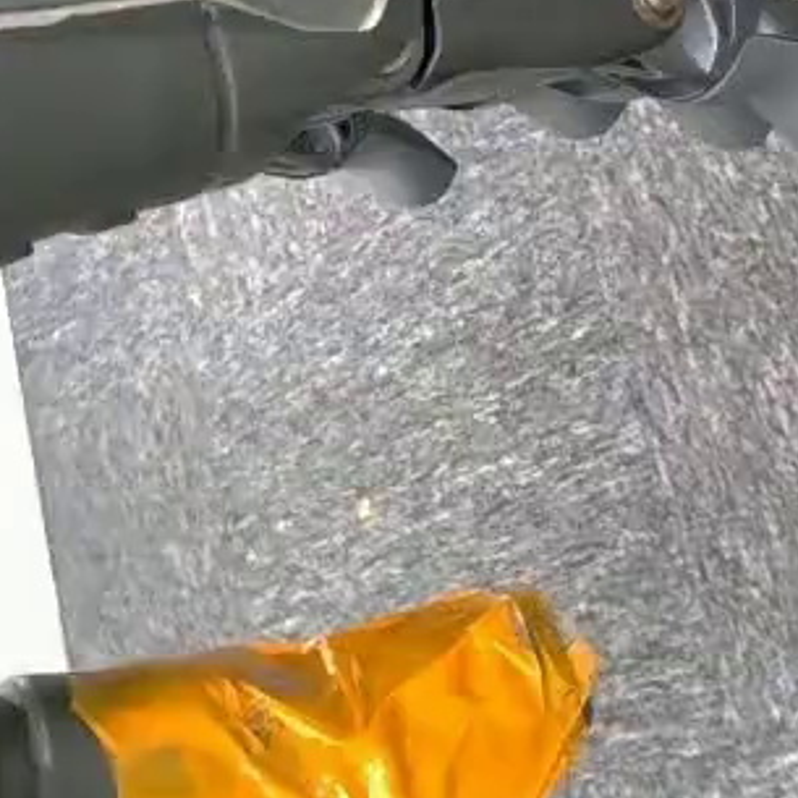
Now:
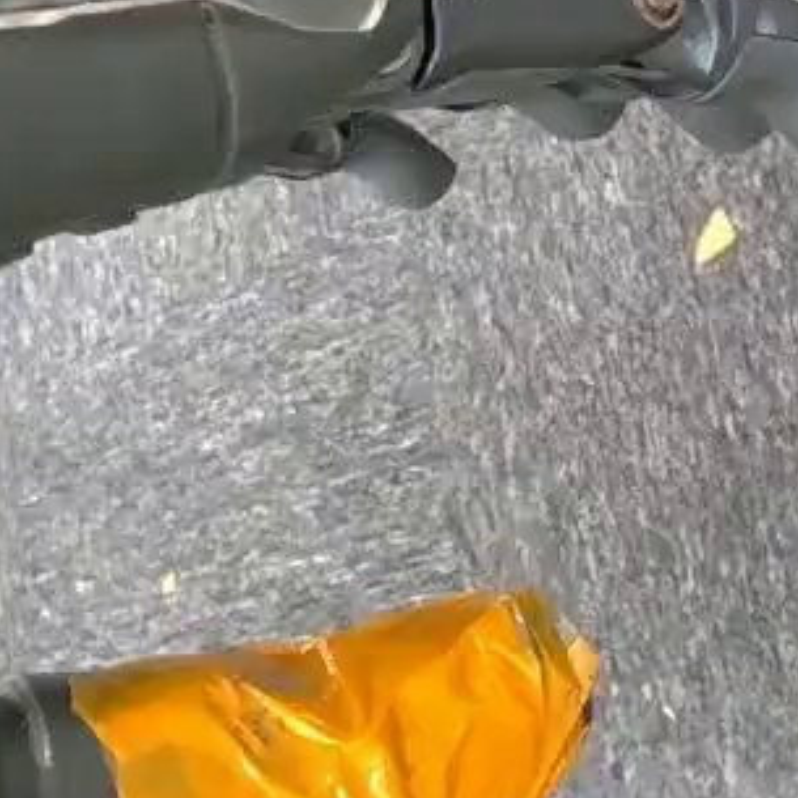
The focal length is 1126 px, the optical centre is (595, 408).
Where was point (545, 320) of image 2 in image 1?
[704, 185]
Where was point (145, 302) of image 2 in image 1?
[303, 244]
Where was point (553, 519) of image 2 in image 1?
[738, 382]
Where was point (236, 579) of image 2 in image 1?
[429, 494]
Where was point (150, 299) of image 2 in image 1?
[308, 240]
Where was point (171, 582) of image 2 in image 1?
[366, 507]
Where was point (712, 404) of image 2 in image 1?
out of view
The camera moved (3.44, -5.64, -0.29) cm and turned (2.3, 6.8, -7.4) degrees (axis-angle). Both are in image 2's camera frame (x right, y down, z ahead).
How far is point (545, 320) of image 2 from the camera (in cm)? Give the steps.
Same point in image 1: (704, 185)
Lens distortion: small
Corrected for the turn = (704, 185) rotated by (-2.3, -6.8, 7.4) degrees = (595, 240)
Parallax in y = 240 − 320 = -80 px
Pixels from centre = 240 − 408 = -168 px
Depth = (focal length × move down − pixels from centre × move ahead) ÷ parallax = (1126 × (-5.64) − (-168) × (-0.29)) ÷ (-80) = (-6350.64 − 48.72) ÷ (-80) = -6399.36 ÷ (-80) = 80.0 cm
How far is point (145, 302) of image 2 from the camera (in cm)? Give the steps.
Same point in image 1: (303, 244)
Lens distortion: small
Corrected for the turn = (303, 244) rotated by (-2.3, -6.8, 7.4) degrees = (180, 238)
Parallax in y = 238 − 302 = -64 px
Pixels from centre = 238 − 408 = -170 px
Depth = (focal length × move down − pixels from centre × move ahead) ÷ parallax = (1126 × (-5.64) − (-170) × (-0.29)) ÷ (-64) = (-6350.64 − 49.3) ÷ (-64) = -6399.94 ÷ (-64) = 100.0 cm
